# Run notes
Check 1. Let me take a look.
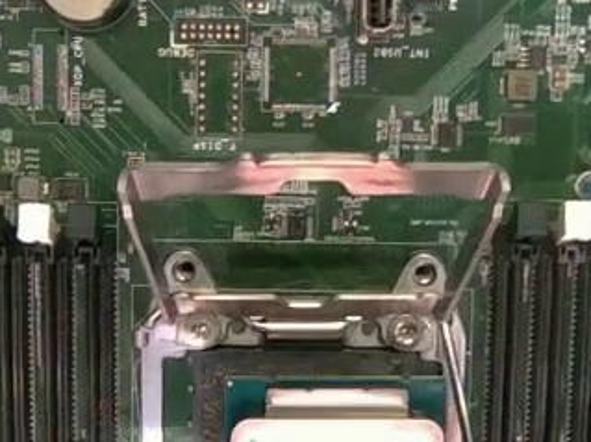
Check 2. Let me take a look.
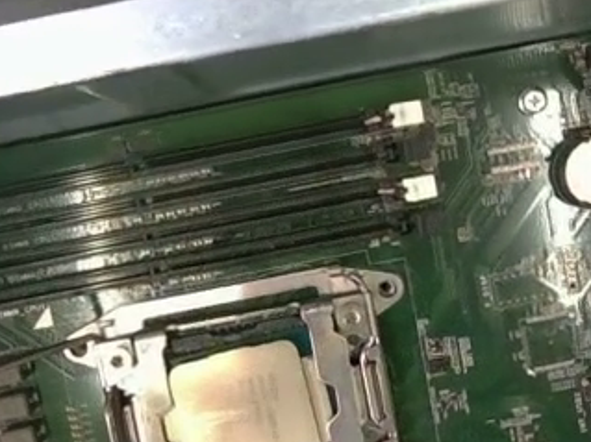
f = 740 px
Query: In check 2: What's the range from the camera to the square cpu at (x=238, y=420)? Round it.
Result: Looking through the camera, the square cpu at (x=238, y=420) is about 22 centimeters away.
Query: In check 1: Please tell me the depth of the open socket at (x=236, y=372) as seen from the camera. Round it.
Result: Measured from the camera, the open socket at (x=236, y=372) is 15 centimeters away.
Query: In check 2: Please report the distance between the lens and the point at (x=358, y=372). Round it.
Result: The distance from the camera to the point at (x=358, y=372) is 22 centimeters.
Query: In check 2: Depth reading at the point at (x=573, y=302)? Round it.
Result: The z-distance from the camera to the point at (x=573, y=302) is 22 centimeters.
